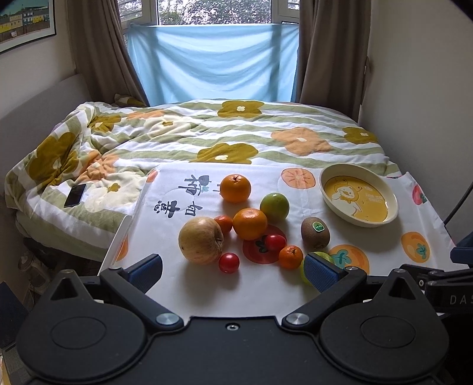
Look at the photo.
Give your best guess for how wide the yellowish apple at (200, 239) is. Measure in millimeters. 69 mm
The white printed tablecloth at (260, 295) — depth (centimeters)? 30.4 cm
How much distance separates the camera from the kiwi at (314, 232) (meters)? 0.343 m
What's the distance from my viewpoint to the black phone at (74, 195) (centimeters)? 74.2 cm
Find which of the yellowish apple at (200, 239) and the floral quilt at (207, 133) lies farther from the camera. The floral quilt
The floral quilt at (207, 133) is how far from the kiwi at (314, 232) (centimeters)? 88.1 cm
